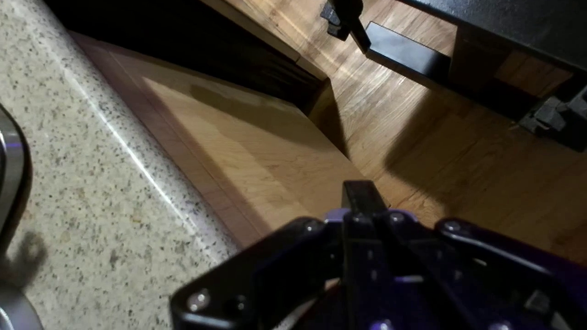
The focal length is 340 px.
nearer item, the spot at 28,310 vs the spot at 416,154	the spot at 28,310
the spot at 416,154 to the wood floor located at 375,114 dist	167 mm
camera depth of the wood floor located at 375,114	1000 mm
